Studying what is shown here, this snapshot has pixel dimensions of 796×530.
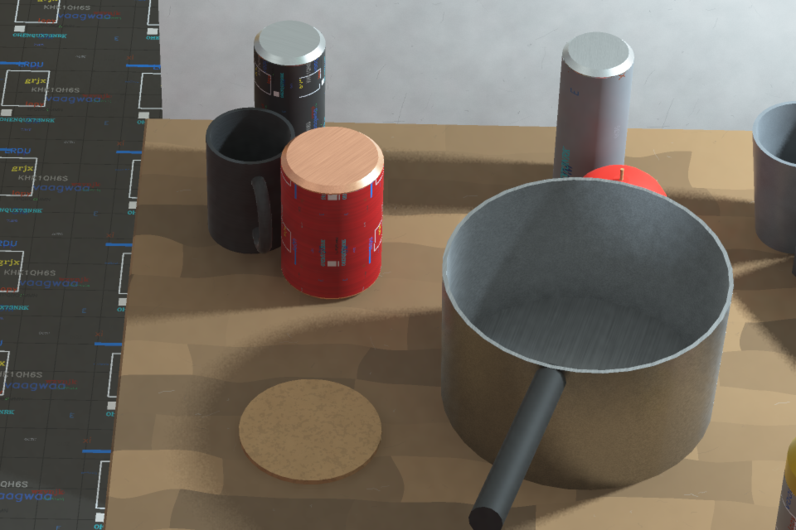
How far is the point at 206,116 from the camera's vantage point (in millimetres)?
2698

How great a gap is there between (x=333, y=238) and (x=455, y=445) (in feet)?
0.589

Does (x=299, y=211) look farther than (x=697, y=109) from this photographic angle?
No

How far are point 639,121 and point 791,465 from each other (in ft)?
2.701

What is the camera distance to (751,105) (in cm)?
268.8

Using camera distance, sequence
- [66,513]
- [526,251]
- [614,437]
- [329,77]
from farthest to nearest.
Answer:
[66,513]
[329,77]
[526,251]
[614,437]

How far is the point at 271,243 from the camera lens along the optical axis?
2.175 m

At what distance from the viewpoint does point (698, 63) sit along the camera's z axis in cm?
265.5

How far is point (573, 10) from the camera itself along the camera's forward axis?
2616mm

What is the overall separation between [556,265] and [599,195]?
7.1 cm

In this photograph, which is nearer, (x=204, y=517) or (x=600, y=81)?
(x=204, y=517)

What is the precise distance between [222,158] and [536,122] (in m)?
0.591

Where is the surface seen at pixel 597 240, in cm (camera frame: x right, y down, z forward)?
(14.4, -1.8, 215.4)

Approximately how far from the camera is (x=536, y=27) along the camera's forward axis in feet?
8.626

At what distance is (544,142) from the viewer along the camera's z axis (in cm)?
232.9

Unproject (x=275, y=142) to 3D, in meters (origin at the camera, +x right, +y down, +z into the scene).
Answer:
(-0.091, -0.092, 2.225)

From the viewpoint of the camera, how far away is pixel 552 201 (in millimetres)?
2129

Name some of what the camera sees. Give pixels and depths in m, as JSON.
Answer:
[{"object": "can", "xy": [332, 212], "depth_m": 2.127}, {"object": "mug", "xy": [245, 178], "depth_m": 2.175}]
